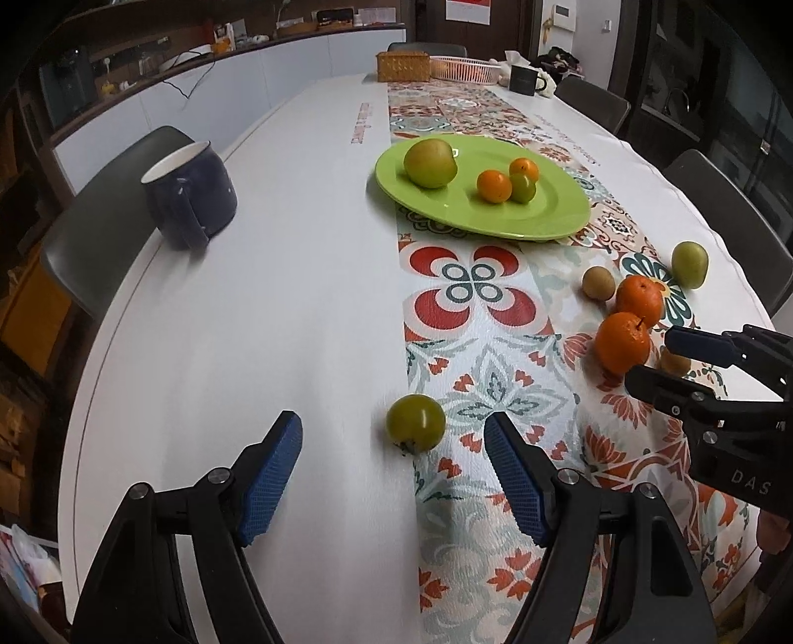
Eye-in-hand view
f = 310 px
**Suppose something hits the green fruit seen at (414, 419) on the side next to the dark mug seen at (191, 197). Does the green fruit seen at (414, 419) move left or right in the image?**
Right

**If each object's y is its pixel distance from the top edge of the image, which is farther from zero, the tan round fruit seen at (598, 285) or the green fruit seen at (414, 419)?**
The green fruit

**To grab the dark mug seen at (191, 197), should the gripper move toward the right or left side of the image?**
Left

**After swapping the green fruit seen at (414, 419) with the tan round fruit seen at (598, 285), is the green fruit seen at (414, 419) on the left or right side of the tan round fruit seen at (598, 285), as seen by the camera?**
Right

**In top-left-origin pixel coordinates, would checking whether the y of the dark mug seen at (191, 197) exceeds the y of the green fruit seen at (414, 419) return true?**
No

